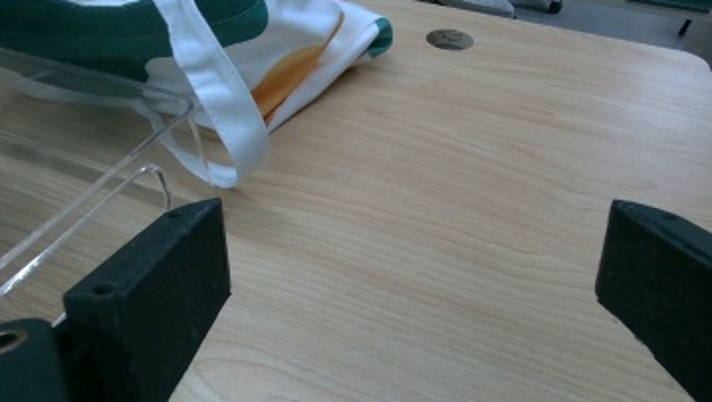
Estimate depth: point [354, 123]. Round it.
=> Point [354, 123] sits about 33 centimetres away.
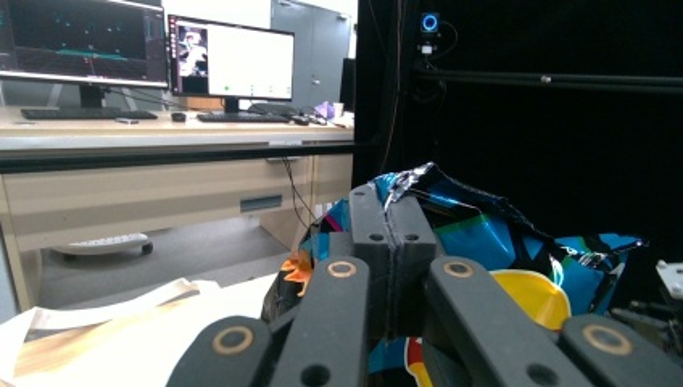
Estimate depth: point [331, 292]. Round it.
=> Point [331, 292] sits about 7 centimetres away.
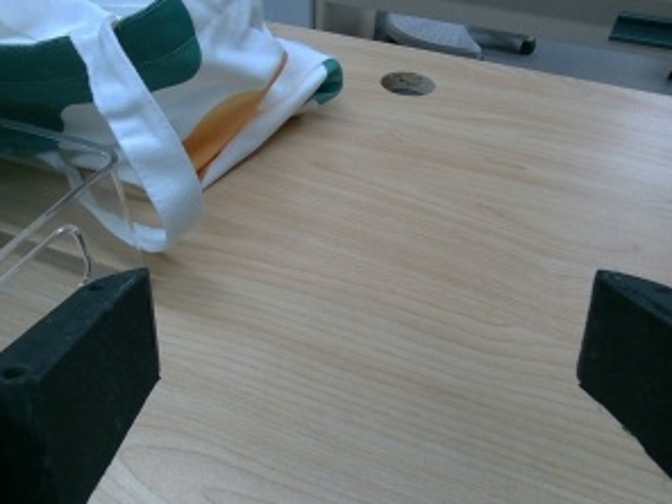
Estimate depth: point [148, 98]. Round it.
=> Point [148, 98] sits about 21 centimetres away.
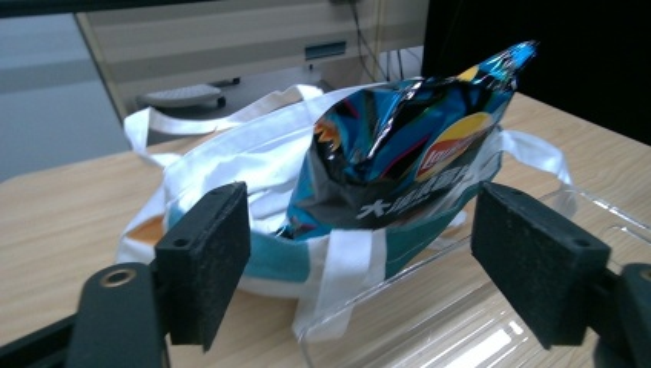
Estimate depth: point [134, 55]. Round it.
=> Point [134, 55] sits about 122 centimetres away.
